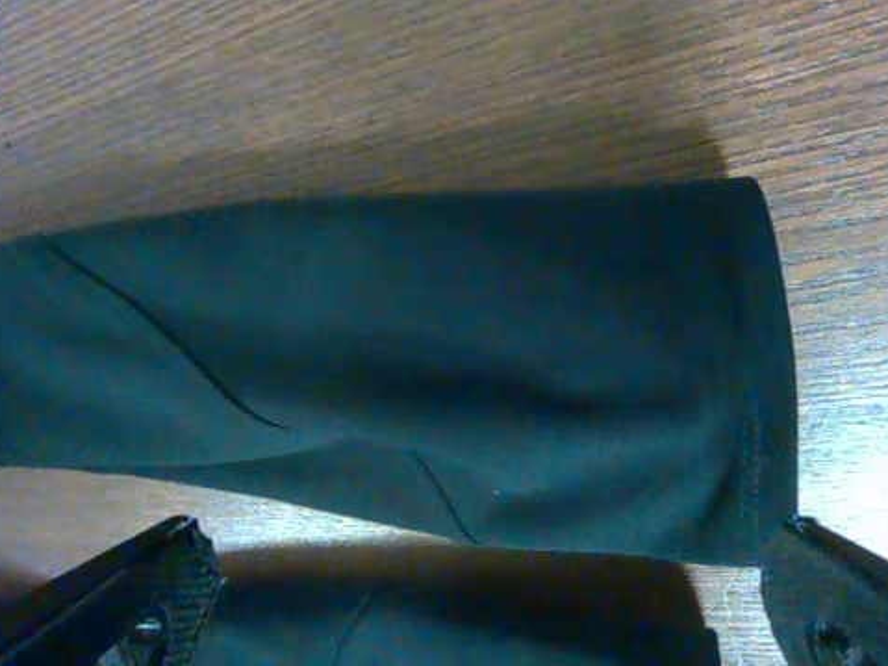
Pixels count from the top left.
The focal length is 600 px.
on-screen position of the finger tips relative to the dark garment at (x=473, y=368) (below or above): below
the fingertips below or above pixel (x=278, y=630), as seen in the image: above
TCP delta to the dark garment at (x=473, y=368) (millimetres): left by 3, up by 1 and forward by 59
